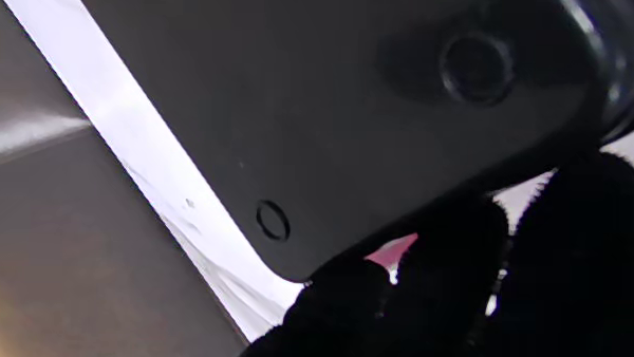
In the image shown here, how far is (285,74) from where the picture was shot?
13.8cm

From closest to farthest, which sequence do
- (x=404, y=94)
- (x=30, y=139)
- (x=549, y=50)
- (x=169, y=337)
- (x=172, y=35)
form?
(x=549, y=50)
(x=404, y=94)
(x=172, y=35)
(x=169, y=337)
(x=30, y=139)

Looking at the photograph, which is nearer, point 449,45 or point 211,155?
point 449,45

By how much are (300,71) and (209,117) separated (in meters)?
0.04

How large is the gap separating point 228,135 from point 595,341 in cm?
10.5

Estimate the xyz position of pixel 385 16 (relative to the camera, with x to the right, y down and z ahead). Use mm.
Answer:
(12, -30, 115)

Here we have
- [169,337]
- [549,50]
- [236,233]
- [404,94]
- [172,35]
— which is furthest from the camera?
[169,337]

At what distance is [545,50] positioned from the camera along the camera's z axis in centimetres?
9.8

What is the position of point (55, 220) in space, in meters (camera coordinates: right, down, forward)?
(-0.190, 0.030, 0.402)

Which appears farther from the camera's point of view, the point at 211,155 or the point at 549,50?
the point at 211,155

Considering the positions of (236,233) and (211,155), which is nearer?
(211,155)

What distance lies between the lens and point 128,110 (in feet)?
1.31

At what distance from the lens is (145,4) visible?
0.16 metres

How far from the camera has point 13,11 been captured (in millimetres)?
480

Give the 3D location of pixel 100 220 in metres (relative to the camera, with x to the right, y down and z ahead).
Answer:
(-0.162, 0.031, 0.417)

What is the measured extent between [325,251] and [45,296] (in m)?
0.29

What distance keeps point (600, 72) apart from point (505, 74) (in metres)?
0.01

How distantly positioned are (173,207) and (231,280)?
0.07 m

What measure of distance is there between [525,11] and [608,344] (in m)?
0.05

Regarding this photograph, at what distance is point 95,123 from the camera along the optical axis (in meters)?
0.45

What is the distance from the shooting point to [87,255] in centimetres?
39.8

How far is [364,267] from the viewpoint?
14.5 centimetres

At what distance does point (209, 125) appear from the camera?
0.545ft
